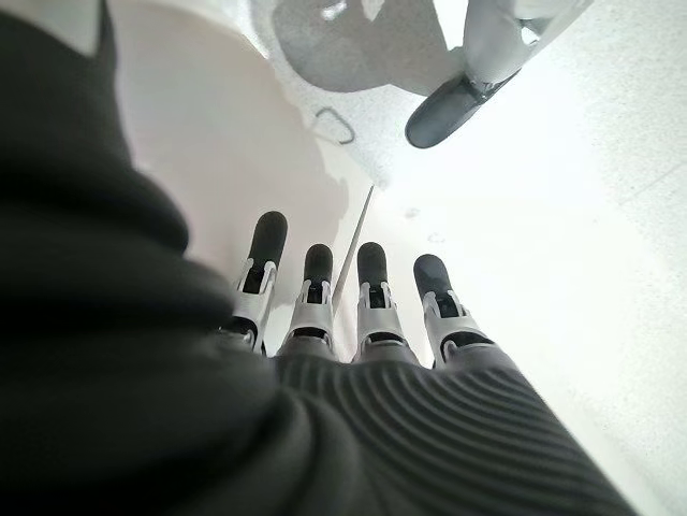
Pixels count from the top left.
Operator: Estimate the camera's range to the point at <551, 187>.
Robot: Estimated at 49.9 centimetres.
Operator: Estimate the camera's range to the point at <631, 452>.
Robot: Estimated at 60.5 centimetres.
Operator: Estimate the camera's range to the point at <595, 239>.
Robot: Estimated at 51.0 centimetres.
Operator: Estimate the camera's range to the point at <549, 376>.
Robot: Estimated at 60.7 centimetres.
